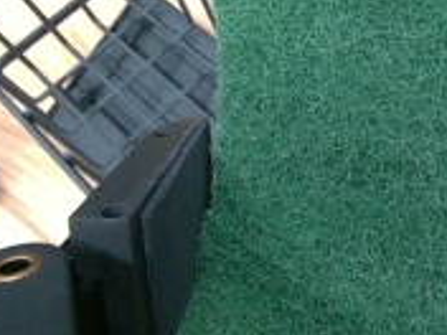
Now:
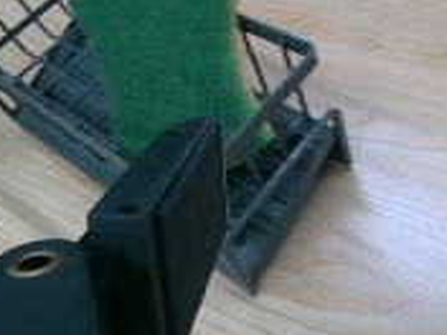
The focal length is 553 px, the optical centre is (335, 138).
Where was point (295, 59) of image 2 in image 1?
hidden
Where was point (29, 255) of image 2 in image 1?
on the gripper
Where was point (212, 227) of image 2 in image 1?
on the gripper
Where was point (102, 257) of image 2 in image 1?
on the gripper
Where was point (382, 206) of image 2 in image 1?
out of view
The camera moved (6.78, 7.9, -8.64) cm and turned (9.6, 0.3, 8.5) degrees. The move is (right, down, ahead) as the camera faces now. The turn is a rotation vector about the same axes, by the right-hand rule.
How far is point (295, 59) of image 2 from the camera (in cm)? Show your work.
Match in image 1: hidden, so can't triangulate
Estimated depth ≈ 38.4 cm
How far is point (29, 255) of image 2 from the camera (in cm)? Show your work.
Match in image 1: it moves with the camera, so can't triangulate
Estimated depth ≈ 6.9 cm
